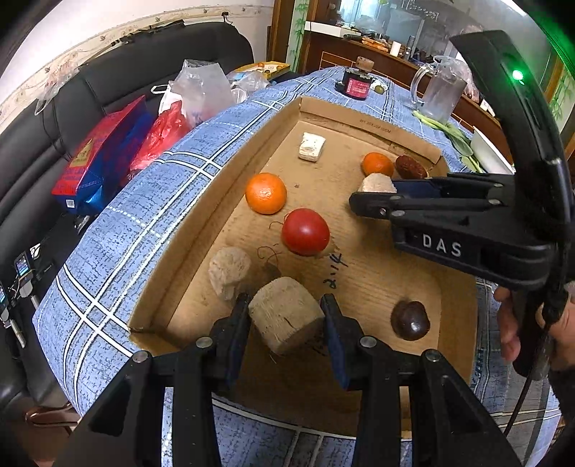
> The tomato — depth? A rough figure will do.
14 cm
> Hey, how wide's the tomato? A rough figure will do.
3 cm
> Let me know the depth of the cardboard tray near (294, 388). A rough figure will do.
11 cm
